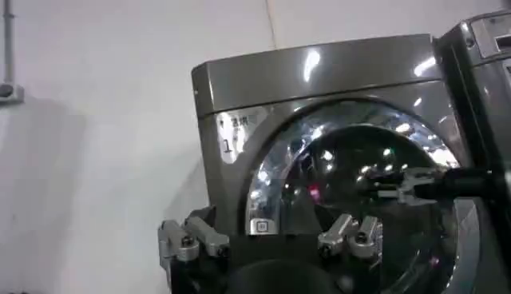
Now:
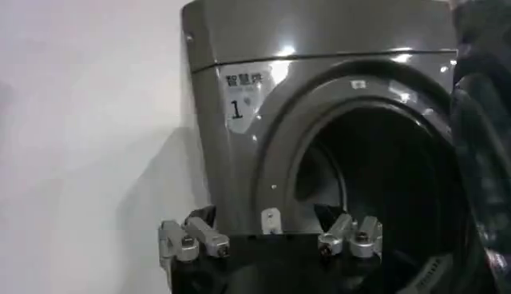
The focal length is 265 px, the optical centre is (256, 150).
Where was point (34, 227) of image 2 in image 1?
[104, 224]
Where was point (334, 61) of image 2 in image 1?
[310, 101]
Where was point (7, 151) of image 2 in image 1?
[86, 165]
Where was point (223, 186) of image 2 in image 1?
[218, 203]
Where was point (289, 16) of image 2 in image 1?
[272, 68]
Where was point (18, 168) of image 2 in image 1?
[93, 179]
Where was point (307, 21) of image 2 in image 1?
[288, 70]
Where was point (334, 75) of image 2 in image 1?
[309, 113]
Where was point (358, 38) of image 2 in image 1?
[333, 80]
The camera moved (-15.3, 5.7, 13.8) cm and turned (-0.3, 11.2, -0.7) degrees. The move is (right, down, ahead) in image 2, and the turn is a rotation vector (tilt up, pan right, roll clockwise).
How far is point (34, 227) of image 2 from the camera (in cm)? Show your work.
In image 1: (104, 224)
Lens distortion: small
Corrected for the turn = (104, 224) rotated by (0.3, -11.2, 0.7) degrees = (25, 231)
Parallax in x = 25 - 34 = -9 px, too small to triangulate
Depth by eye ≈ 100.0 cm
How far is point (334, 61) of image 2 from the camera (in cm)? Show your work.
In image 1: (310, 101)
Lens distortion: small
Corrected for the turn = (310, 101) rotated by (0.3, -11.2, 0.7) degrees = (258, 101)
Parallax in x = 258 - 334 = -76 px
Pixels from centre = 258 - 256 = 2 px
Depth = (focal length × move right - pixels from centre × move ahead) / parallax = (265 × (-15.3) - 2 × 13.8) / (-76) = (-4054.5 - 27.6) / (-76) = -4082.1 / (-76) = 53.7 cm
